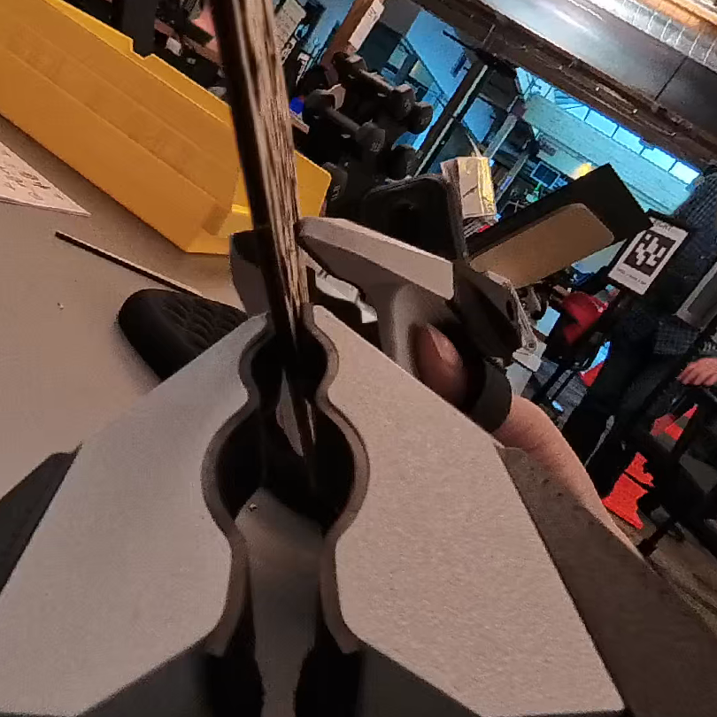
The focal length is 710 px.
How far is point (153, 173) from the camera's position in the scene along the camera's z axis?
55.5 centimetres

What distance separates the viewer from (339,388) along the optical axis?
10.8 centimetres

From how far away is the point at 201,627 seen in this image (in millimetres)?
70

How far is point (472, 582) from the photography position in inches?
3.05

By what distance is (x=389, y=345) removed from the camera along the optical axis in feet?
0.684
